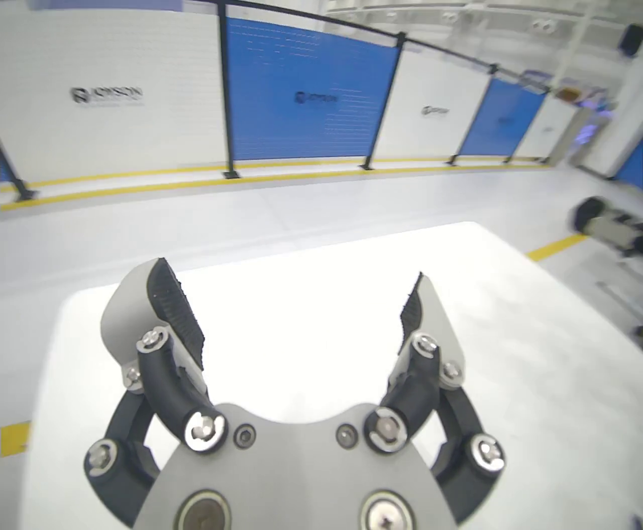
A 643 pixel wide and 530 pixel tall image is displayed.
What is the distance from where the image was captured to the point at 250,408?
28.8cm

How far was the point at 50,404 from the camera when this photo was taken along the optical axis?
0.252 m

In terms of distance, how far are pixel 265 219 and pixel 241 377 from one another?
1.430 metres

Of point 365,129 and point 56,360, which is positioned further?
point 365,129

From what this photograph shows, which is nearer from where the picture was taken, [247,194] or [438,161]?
[247,194]

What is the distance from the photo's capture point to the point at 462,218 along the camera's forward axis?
2035mm

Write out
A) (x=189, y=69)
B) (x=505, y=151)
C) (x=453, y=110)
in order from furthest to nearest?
(x=505, y=151), (x=453, y=110), (x=189, y=69)

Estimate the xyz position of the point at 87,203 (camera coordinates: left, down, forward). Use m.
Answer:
(1.441, -0.433, 1.518)

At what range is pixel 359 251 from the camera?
531 millimetres

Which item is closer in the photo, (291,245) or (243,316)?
(243,316)

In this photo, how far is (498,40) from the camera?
2.489 m

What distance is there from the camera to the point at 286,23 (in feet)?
4.908

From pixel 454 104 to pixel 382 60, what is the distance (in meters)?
1.142

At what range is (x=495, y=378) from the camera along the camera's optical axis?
13.94 inches

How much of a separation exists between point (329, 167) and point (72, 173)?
203.5 cm

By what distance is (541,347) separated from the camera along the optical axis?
0.406 meters

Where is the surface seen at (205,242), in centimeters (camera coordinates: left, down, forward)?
(59.0, -15.5, 142.6)

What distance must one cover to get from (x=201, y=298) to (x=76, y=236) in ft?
4.890

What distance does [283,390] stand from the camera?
308mm

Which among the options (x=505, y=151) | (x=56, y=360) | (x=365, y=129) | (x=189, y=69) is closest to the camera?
(x=56, y=360)

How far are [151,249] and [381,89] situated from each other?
7.381 ft

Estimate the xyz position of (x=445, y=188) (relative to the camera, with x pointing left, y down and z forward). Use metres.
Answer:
(-1.435, -0.812, 2.399)

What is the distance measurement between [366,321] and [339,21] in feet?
7.193
